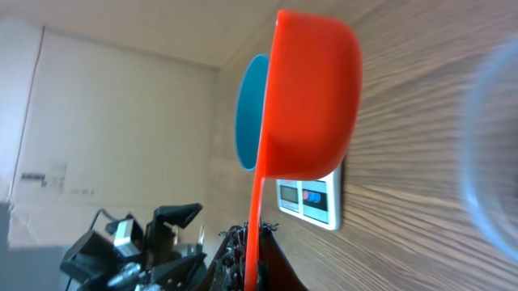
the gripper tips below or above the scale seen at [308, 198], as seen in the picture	Below.
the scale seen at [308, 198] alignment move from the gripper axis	3 inches to the right and 6 inches down.
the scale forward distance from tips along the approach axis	9 inches.
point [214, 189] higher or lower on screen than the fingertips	Higher.
